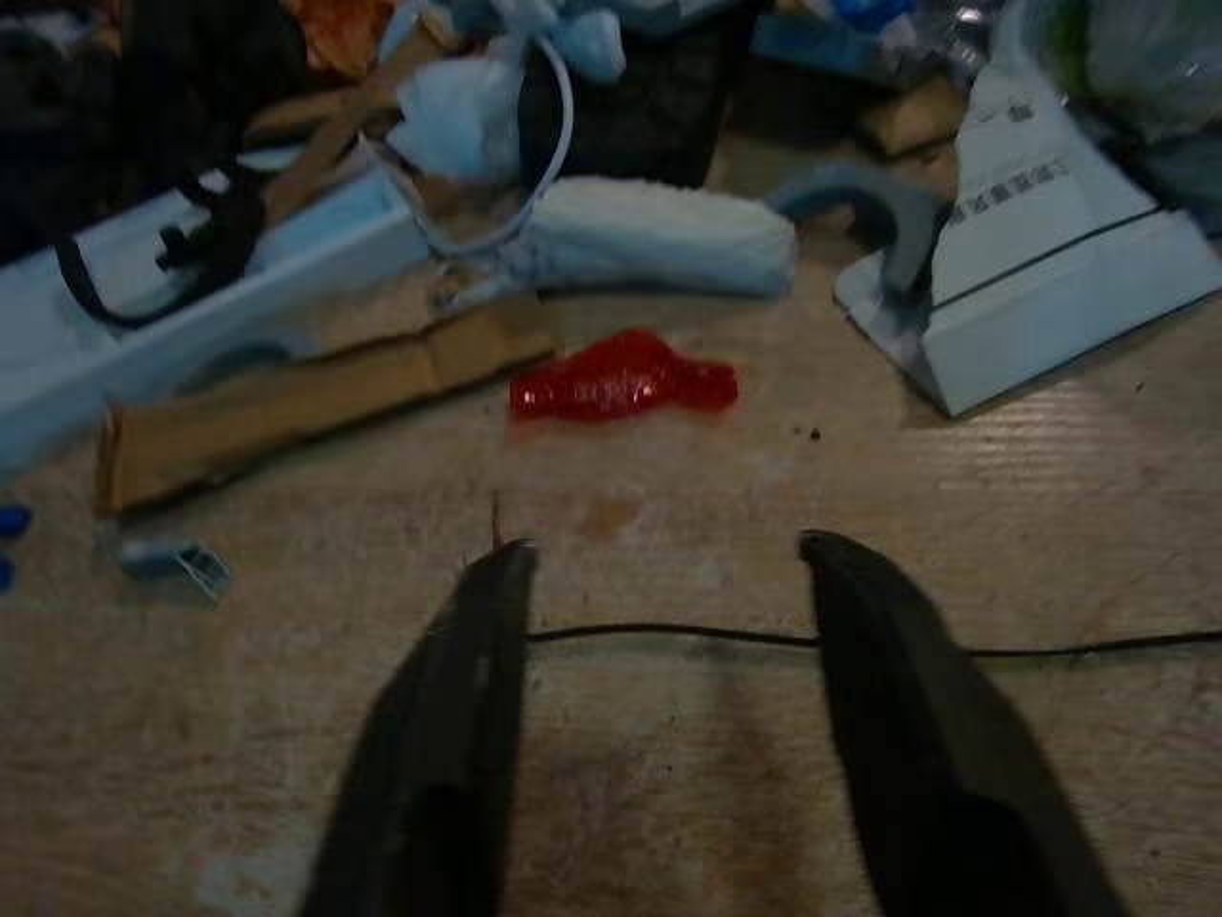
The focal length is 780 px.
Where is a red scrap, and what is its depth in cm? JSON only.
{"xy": [623, 377], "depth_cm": 20.8}
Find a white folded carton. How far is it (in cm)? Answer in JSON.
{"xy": [1039, 266], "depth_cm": 18.2}
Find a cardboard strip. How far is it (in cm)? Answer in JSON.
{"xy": [287, 404], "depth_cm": 22.2}
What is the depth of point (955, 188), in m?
0.210
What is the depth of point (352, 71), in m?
0.378
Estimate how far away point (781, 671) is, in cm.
15.3
